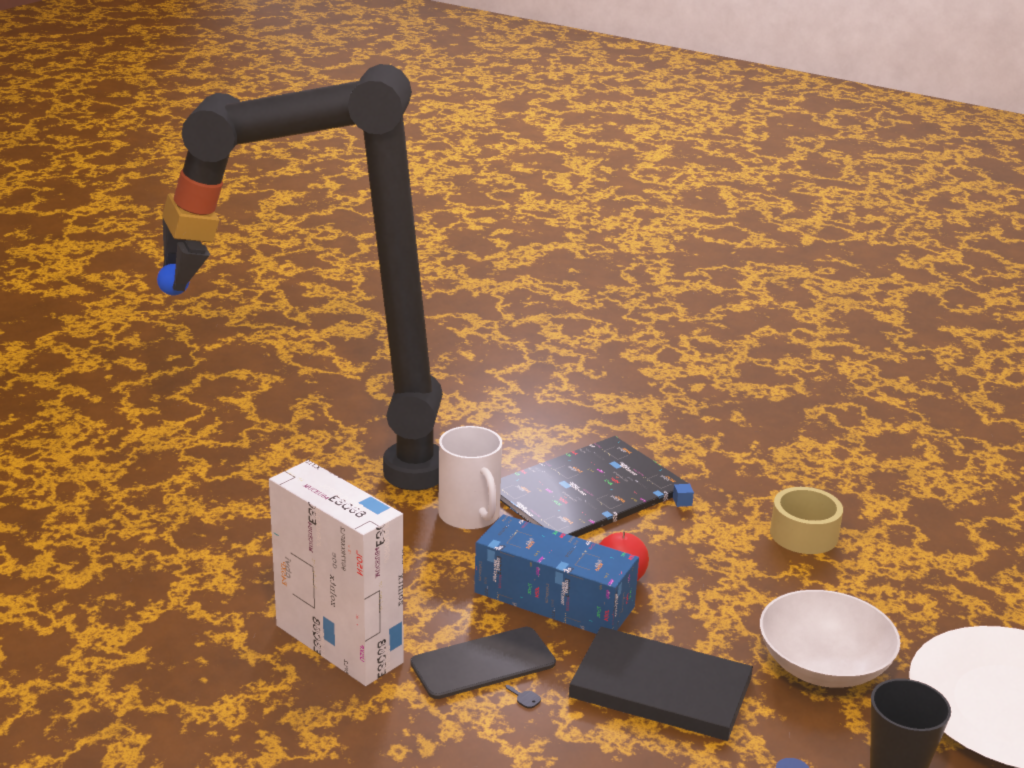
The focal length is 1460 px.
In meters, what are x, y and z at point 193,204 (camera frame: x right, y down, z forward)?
(-0.414, -0.234, 1.903)

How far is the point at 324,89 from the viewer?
1834 millimetres

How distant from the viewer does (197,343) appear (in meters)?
2.438

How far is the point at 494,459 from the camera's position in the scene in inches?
76.67

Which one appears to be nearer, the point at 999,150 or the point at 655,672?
the point at 655,672

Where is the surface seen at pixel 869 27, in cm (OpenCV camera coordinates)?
(93.8, -93.6, 383.8)

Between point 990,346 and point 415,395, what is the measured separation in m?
1.100

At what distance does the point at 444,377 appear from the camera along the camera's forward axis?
7.749ft

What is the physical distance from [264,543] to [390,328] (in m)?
0.331

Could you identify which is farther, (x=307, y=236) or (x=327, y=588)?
(x=307, y=236)

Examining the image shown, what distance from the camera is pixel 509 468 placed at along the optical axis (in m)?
2.123

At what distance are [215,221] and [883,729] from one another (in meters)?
1.046

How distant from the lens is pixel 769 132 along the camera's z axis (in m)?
3.515

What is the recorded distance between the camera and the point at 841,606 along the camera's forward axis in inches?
70.80

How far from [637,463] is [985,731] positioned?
0.652 metres

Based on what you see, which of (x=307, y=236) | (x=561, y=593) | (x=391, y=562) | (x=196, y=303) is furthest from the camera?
(x=307, y=236)

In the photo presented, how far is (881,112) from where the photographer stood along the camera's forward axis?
12.089 feet
